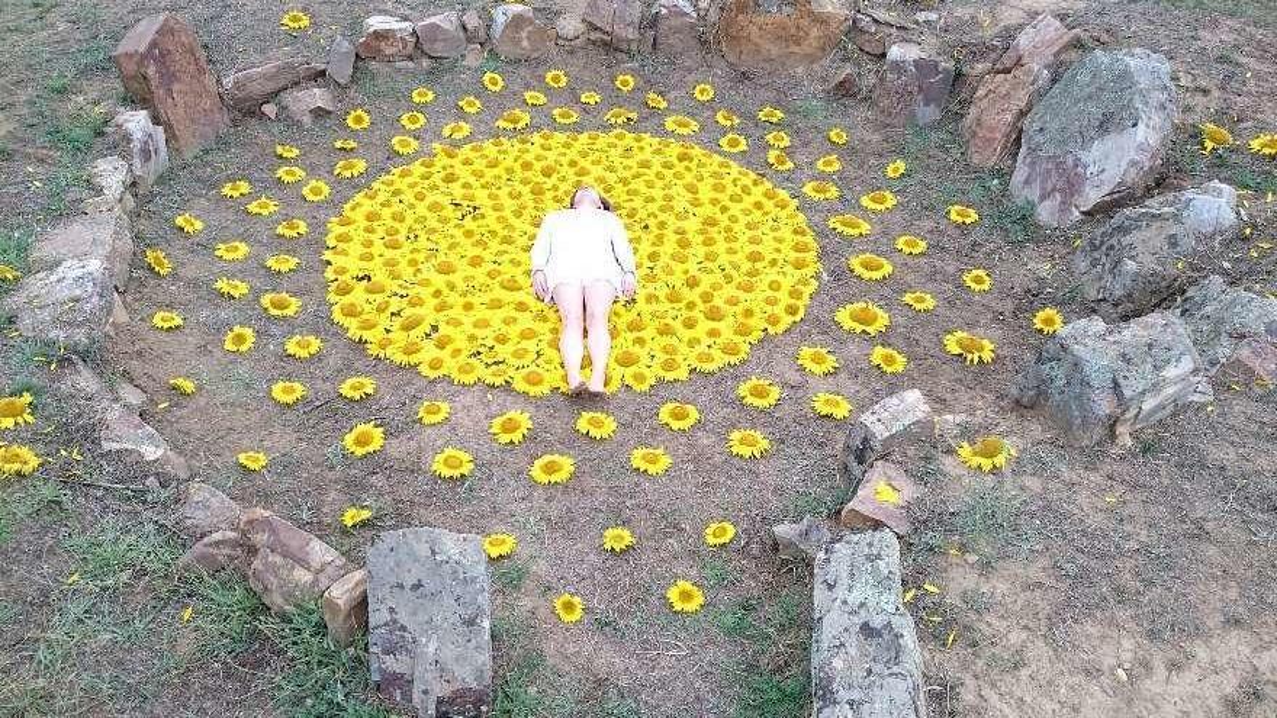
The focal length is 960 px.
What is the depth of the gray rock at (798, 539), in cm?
525.8
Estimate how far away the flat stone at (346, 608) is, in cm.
455.5
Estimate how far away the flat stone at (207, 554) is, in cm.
489.5
